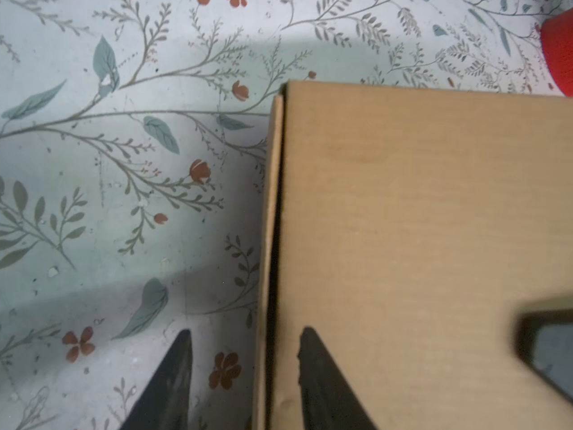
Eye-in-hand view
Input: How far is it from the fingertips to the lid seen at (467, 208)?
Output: 9.3 cm
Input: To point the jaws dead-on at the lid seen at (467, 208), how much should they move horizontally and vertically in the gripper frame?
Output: 8.3 cm to the right; 2.8 cm up
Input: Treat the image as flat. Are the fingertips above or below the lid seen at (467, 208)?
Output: below
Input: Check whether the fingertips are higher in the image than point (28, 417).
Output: yes
